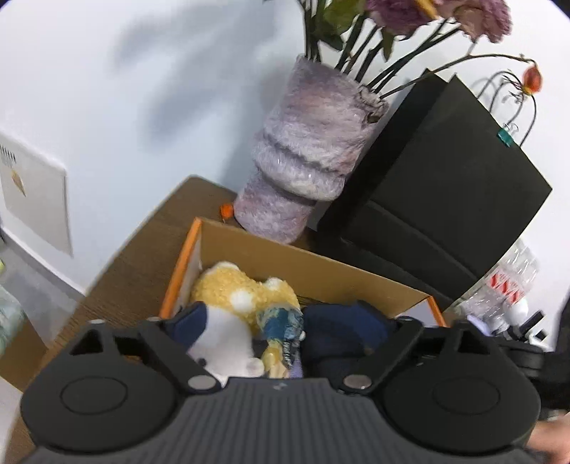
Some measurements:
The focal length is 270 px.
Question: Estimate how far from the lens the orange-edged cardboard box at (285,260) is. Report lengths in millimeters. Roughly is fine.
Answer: The depth at the orange-edged cardboard box at (285,260) is 275 mm.

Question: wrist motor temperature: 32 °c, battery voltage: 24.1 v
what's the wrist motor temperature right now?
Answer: 32 °c

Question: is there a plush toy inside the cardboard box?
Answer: yes, there is

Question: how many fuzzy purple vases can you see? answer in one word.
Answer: one

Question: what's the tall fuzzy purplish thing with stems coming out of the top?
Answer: a vase

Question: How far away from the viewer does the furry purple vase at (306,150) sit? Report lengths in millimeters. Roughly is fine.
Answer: In camera coordinates, the furry purple vase at (306,150) has a depth of 271 mm.

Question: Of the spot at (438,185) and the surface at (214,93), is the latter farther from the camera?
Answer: yes

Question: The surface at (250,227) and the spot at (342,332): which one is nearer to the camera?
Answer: Of the surface at (250,227) and the spot at (342,332), nearest the camera position is the spot at (342,332).

